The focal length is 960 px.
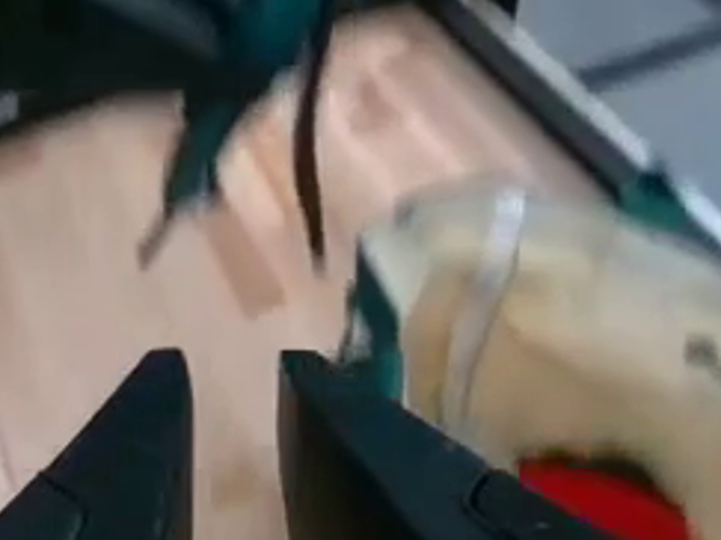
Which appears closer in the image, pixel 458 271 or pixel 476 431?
pixel 458 271

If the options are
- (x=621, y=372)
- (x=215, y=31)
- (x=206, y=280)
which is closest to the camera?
(x=215, y=31)

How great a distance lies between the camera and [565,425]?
39.9 cm

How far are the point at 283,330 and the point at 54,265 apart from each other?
139mm

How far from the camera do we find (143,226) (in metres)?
0.552

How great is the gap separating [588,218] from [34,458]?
10.81 inches

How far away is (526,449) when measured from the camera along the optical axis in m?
0.408

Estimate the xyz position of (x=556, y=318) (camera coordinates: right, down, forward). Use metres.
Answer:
(0.070, 0.018, 0.385)

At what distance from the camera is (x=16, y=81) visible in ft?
0.838

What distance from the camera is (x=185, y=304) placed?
1.692ft

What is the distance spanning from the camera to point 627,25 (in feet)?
6.731

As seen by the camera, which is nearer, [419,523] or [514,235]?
[419,523]

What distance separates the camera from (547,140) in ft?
1.957

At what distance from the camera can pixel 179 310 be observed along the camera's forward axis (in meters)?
0.512

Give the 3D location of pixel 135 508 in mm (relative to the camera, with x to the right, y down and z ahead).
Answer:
(-16, 17, 68)

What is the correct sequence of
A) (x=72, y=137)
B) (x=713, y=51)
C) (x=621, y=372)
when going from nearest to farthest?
(x=621, y=372)
(x=72, y=137)
(x=713, y=51)

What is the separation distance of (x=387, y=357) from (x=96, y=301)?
0.241 metres

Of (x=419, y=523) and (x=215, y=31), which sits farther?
(x=215, y=31)

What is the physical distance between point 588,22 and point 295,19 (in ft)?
6.262

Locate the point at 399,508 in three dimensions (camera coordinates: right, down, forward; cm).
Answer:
(0.2, 1.7, 7.2)

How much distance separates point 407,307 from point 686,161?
1555 millimetres

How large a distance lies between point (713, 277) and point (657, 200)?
33 millimetres

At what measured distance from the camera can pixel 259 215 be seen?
559 mm
